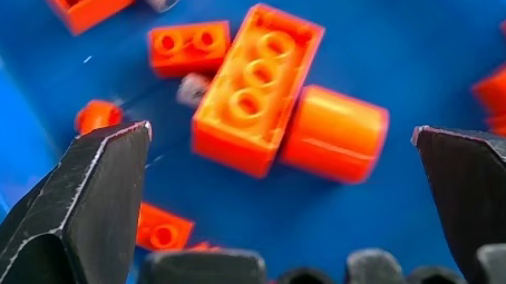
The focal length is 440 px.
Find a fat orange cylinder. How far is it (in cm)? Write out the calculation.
Pixel: (336, 133)
Edges: (292, 121), (381, 151)
Apparent size = √((381 - 292)² + (151 - 121)²) = 94 px
Real size ≈ 3.3 cm
Distance from the camera = focal length · real size / apparent size = 440 · 3.3 / 94 = 15.4 cm
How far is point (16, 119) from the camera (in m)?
0.171
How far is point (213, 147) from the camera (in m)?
0.165
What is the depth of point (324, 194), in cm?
18.0
